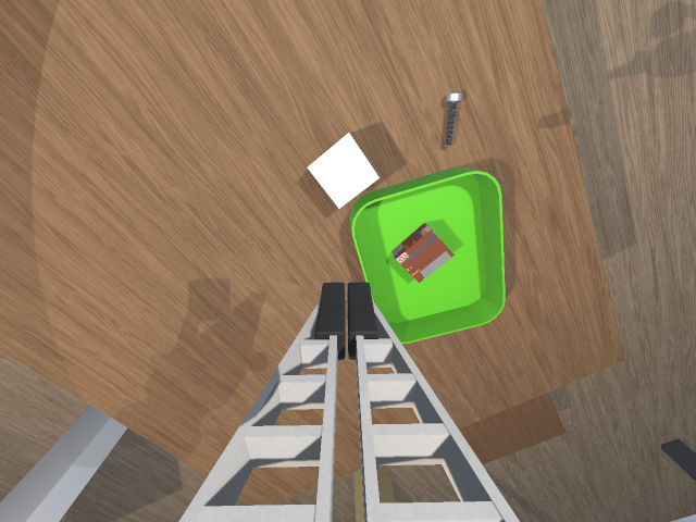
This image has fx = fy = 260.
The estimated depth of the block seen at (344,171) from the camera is 296mm.
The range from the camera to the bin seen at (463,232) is 392mm.
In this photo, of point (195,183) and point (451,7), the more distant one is point (195,183).
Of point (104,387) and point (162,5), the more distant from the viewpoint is point (104,387).
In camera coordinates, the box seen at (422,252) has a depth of 367mm.
